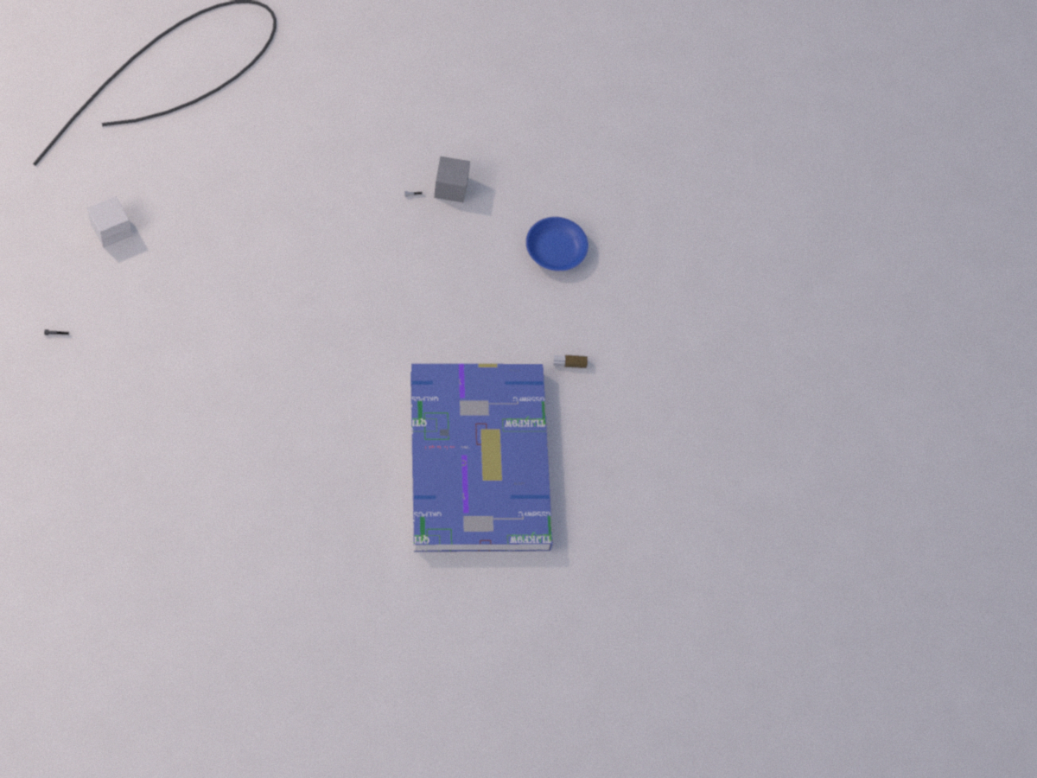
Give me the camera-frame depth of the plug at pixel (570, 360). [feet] about 8.1 feet
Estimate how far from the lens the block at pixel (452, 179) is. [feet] about 8.4 feet
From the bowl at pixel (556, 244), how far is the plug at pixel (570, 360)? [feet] about 0.6 feet
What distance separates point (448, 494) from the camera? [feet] about 7.8 feet
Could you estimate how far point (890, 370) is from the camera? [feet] about 8.3 feet
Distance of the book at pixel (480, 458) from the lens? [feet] about 7.8 feet
